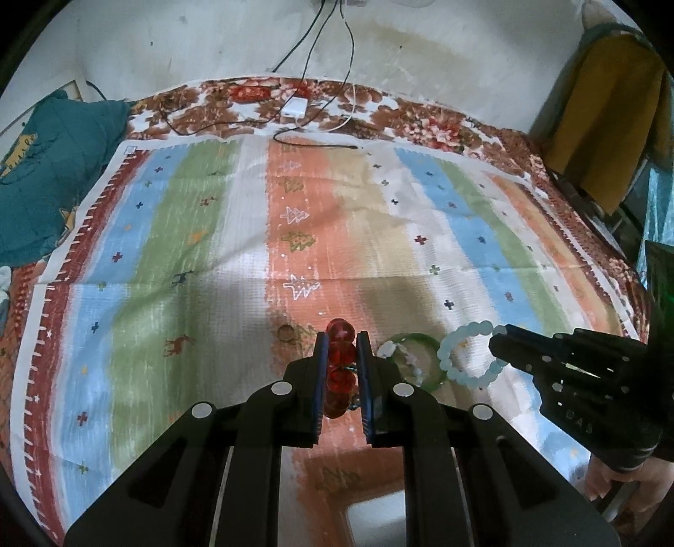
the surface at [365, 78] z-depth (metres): 0.728
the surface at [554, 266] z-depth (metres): 0.472
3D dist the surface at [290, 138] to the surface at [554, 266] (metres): 0.699
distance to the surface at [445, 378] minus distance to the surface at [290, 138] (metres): -0.262
